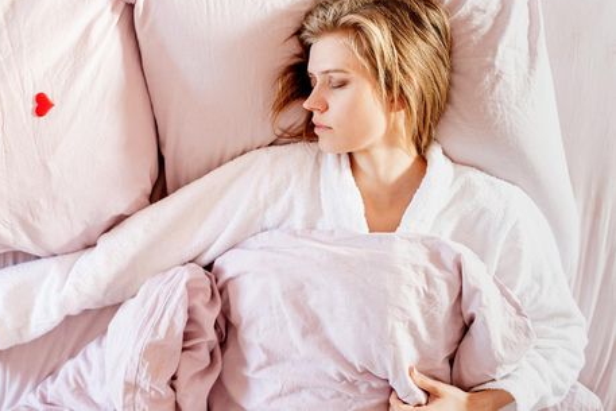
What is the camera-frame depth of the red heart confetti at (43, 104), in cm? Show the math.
Edge pixels: (43, 92), (43, 116)
True size parallel to the image plane ≈ 3.8 cm
Size in the image = 116 − 92 = 24 px
Focal length ≈ 610 px
Depth = focal length × true size ÷ size in the image = 610 × 3.8 ÷ 24 = 96.6 cm
